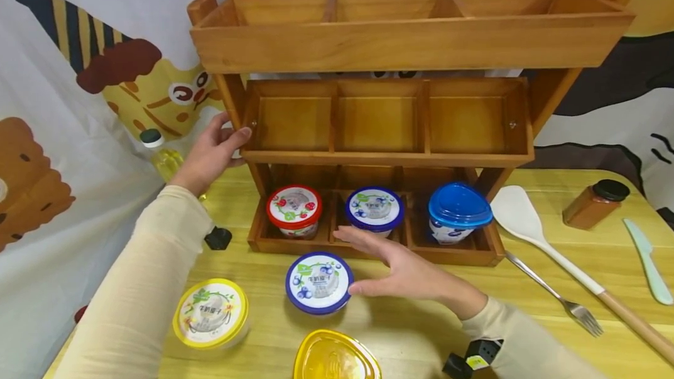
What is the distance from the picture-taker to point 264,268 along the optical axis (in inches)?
20.59

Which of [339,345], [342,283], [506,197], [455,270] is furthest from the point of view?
[506,197]

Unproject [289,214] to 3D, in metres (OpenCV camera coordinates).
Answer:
(-0.082, 0.047, 0.494)

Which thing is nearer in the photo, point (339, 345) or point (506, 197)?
point (339, 345)

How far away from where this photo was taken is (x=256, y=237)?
50.6 centimetres

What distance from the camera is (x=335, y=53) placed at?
290mm

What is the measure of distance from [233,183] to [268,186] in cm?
14.8

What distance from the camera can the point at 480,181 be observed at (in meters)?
0.55

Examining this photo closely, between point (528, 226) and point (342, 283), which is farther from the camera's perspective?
point (528, 226)

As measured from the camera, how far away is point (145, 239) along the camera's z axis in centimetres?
29.0

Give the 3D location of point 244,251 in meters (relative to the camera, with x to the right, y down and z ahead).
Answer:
(-0.175, 0.129, 0.544)

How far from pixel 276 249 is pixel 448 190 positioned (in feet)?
1.02

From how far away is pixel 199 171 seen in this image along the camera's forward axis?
1.194 feet

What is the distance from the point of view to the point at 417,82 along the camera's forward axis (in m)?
0.43

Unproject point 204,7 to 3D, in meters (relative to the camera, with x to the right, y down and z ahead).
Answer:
(-0.141, -0.213, 0.300)

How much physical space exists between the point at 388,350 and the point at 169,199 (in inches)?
14.66

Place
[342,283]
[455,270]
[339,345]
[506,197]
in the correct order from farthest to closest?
1. [506,197]
2. [455,270]
3. [342,283]
4. [339,345]

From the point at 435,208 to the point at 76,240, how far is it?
0.58m

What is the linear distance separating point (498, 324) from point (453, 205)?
7.90 inches

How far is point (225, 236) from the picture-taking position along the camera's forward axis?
38.7 cm

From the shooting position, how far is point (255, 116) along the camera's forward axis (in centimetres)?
45.8

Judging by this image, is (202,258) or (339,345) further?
(202,258)

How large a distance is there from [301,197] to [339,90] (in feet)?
0.68
